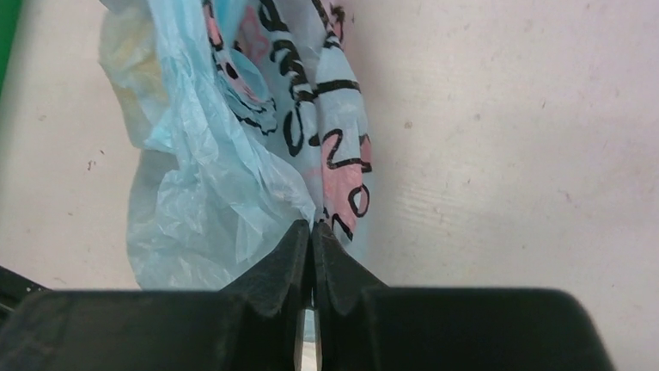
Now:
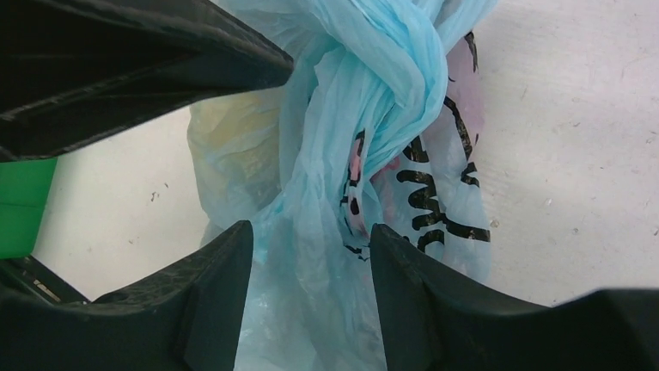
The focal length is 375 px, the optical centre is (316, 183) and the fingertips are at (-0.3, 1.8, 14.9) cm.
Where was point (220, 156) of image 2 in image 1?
[125, 70]
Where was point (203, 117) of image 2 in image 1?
[103, 38]
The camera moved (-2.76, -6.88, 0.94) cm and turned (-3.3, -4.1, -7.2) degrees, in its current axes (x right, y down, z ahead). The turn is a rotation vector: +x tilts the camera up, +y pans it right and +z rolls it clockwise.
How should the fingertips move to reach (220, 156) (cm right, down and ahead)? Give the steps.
Same point in image 1: (125, 70)
Lens distortion: small
Without the rotation = (125, 70) rotated by (3.3, 4.1, 7.2) degrees = (171, 29)
Disparity in y = 29 - 156 = -127 px
Pixels from centre = 29 - 183 = -154 px
Depth = (focal length * move down - pixels from centre * move ahead) / disparity = (375 * (-6.88) - (-154) * 0.94) / (-127) = (-2580 - (-144.76)) / (-127) = -2435.24 / (-127) = 19.2 cm
Right of the camera = (x - centre x) * depth / focal length = (220 - 316) * 19.2 / 375 = -4.9 cm
Down from the camera = (y - centre y) * depth / focal length = (156 - 183) * 19.2 / 375 = -1.4 cm
From the fingertips = (right, down, depth) - fingertips = (-4.9, -1.4, 19.2) - (-0.3, 1.8, 14.9) = (-4.6, -3.2, 4.3) cm
Between the fingers? no
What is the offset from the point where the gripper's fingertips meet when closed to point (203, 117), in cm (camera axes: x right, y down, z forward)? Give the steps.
Same point in image 1: (103, 38)
Lens distortion: small
Without the rotation = (103, 38) rotated by (3.3, 4.1, 7.2) degrees = (153, -6)
Disparity in y = -6 - 117 = -123 px
Pixels from centre = -6 - 183 = -189 px
Depth = (focal length * move down - pixels from centre * move ahead) / disparity = (375 * (-6.88) - (-189) * 0.94) / (-123) = (-2580 - (-177.66)) / (-123) = -2402.34 / (-123) = 19.5 cm
Right of the camera = (x - centre x) * depth / focal length = (203 - 316) * 19.5 / 375 = -5.9 cm
Down from the camera = (y - centre y) * depth / focal length = (117 - 183) * 19.5 / 375 = -3.4 cm
From the fingertips = (right, down, depth) - fingertips = (-5.9, -3.4, 19.5) - (-0.3, 1.8, 14.9) = (-5.6, -5.2, 4.6) cm
Between the fingers? no
